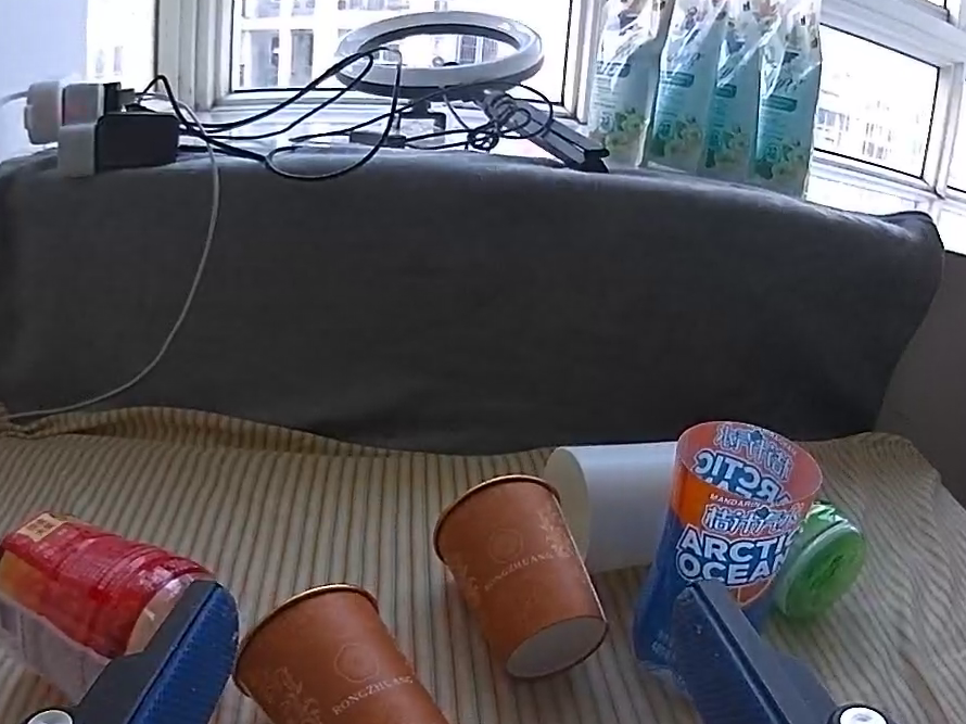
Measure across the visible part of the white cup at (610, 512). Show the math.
True size ≈ 7.0 cm
Endpoints: (607, 445), (614, 571)
Apparent size = √((614 − 607)² + (571 − 445)²) = 126 px
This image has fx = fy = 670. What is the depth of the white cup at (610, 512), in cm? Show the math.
Depth = focal length × true size / apparent size = 670 × 7.0 / 126 = 37.2 cm
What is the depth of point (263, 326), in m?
0.475
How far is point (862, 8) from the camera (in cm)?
101.9
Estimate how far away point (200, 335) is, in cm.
47.3
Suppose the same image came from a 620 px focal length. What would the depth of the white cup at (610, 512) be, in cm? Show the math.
Depth = focal length × true size / apparent size = 620 × 7.0 / 126 = 34.4 cm
